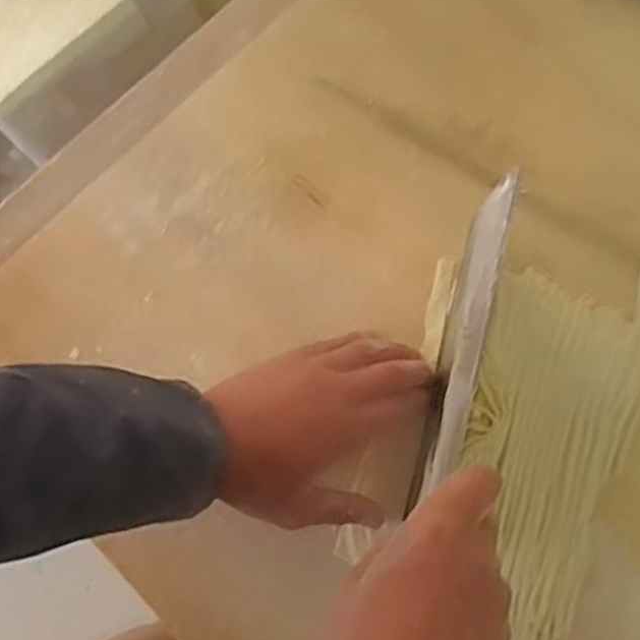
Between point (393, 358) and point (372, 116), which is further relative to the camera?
point (372, 116)

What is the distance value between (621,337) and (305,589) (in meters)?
0.261

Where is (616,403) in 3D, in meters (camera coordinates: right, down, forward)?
(0.191, 0.054, 0.498)

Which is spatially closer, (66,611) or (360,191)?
(360,191)

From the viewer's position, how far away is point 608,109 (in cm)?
53.1

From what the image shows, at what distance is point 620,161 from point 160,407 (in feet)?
1.156

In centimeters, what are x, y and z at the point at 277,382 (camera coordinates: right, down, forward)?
(-2.5, 3.6, 45.4)

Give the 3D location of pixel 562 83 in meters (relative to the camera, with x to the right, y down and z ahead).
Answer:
(0.171, -0.167, 0.535)

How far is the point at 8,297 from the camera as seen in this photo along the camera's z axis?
0.521m

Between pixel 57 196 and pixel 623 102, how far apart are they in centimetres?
40.1

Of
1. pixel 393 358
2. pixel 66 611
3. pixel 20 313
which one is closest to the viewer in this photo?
pixel 393 358

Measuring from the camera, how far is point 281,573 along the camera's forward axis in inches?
19.49

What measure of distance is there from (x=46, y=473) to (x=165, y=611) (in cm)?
17.8

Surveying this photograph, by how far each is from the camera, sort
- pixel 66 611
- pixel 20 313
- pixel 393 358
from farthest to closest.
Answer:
pixel 66 611 → pixel 20 313 → pixel 393 358

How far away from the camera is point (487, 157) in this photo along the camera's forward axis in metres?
0.527

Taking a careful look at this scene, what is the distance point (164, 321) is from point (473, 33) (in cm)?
30.0

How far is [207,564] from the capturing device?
49.7cm

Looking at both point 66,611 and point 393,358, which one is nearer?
point 393,358

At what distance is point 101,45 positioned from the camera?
670 mm

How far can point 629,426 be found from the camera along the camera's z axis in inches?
19.61

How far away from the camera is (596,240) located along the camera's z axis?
20.55 inches

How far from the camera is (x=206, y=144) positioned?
1.756ft

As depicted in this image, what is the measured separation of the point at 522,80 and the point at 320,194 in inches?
6.54
